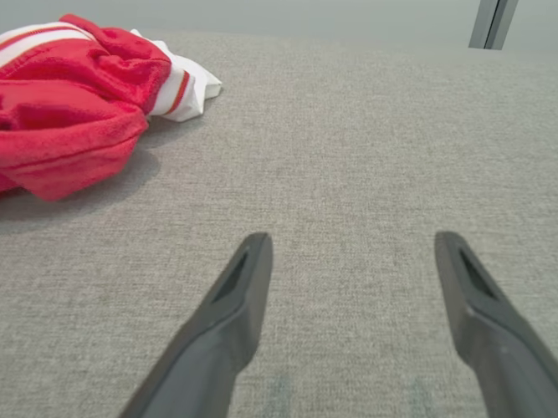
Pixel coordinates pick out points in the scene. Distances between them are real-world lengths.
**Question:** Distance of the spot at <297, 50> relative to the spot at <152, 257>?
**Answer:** About 203mm

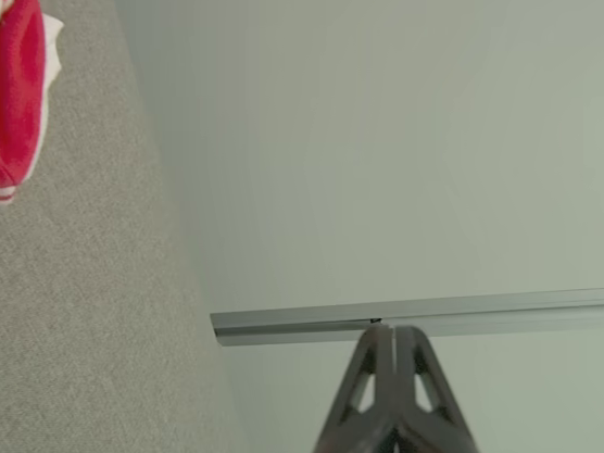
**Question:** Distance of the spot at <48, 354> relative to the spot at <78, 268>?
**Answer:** About 42mm

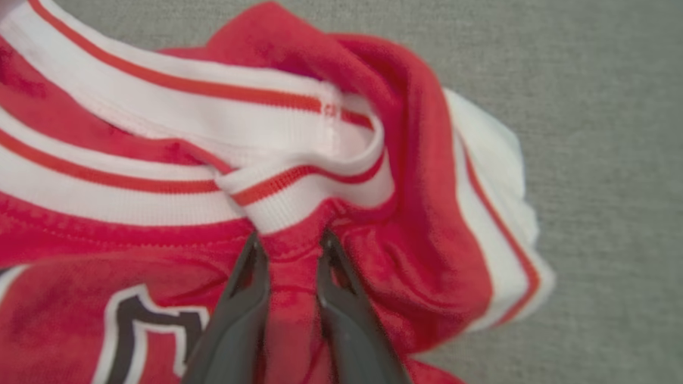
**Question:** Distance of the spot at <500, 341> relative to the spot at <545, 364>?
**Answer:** About 10mm

